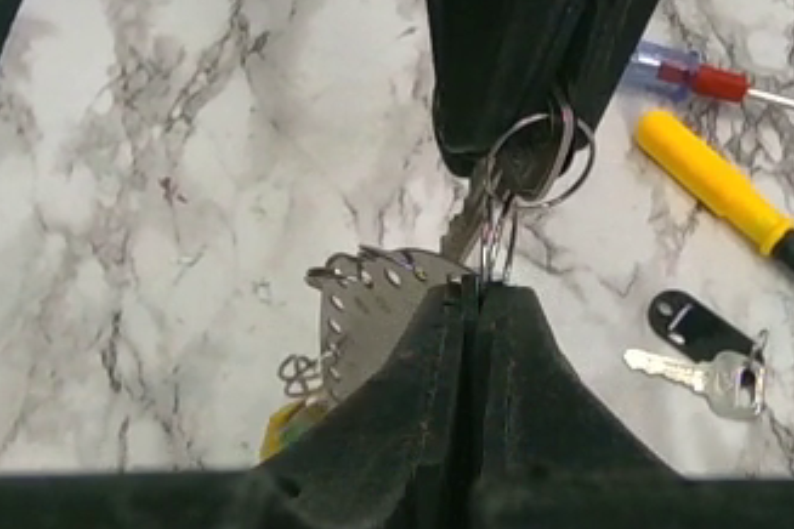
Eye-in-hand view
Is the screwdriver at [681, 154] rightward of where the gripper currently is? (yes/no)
Yes.
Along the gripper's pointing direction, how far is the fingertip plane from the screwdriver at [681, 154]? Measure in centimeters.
Around 19.3 centimeters.
